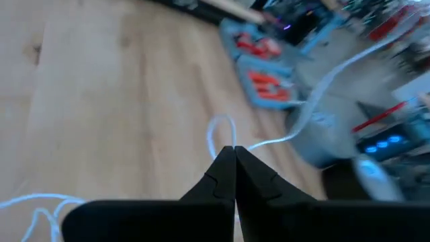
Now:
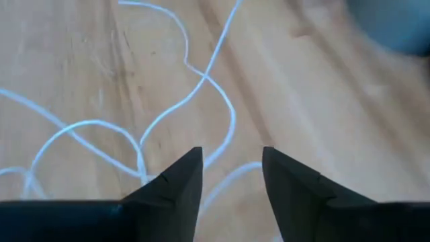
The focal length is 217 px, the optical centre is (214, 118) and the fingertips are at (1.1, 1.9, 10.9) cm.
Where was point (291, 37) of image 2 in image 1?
[252, 136]
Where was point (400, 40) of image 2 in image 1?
[309, 155]
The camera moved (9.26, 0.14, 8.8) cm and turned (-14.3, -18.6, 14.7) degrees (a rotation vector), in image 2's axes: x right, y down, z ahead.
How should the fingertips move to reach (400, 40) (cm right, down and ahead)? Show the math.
Match in image 1: (309, 155)
Lens distortion: small
Without the rotation = (309, 155) rotated by (14.3, 18.6, -14.7) degrees = (412, 61)
Shift in y = 61 - 40 = 21 px
Pixels from centre = 61 - 118 = -57 px
Depth = (focal length * move down - pixels from centre * move ahead) / shift = (217 * 0.14 - (-57) * 8.8) / 21 = (30.38 - (-501.6)) / 21 = 531.98 / 21 = 25.3 cm
Right of the camera ≈ 22.0 cm
Down from the camera ≈ -9.2 cm
Offset = (right, down, depth) - fingertips = (22.0, -9.2, 25.3) - (1.1, 1.9, 10.9) = (20.9, -11.1, 14.4) cm
Between the fingers? no
